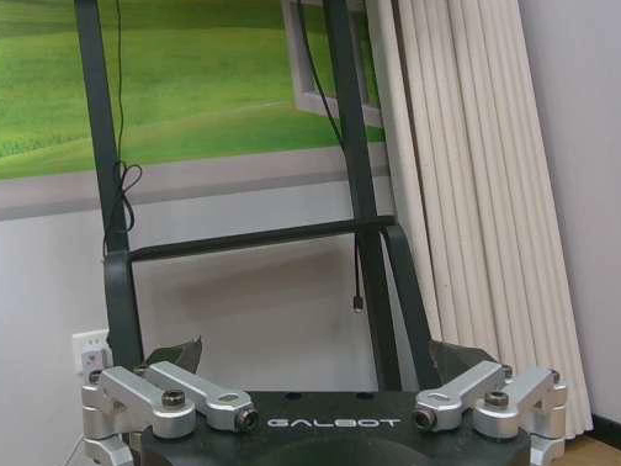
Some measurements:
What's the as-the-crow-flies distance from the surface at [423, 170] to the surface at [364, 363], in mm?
Close to 475 millimeters.
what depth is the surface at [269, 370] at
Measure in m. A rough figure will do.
1.10 meters.
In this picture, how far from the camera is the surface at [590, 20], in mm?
1033 millimeters, roughly.
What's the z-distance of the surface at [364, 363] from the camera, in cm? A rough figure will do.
116 centimeters from the camera.
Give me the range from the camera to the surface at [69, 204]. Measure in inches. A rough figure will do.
It's about 40 inches away.
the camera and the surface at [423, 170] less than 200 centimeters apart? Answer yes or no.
yes
